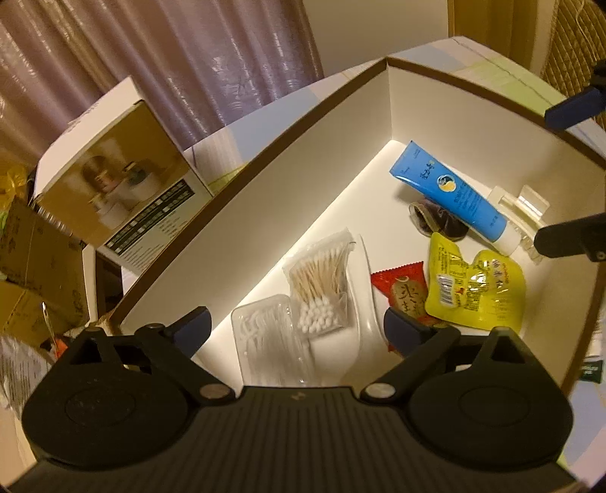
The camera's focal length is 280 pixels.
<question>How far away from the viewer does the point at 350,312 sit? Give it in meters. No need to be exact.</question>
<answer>about 0.23 meters</answer>
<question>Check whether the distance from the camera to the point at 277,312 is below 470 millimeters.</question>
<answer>yes</answer>
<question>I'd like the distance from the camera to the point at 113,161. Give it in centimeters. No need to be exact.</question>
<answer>about 19 centimeters</answer>
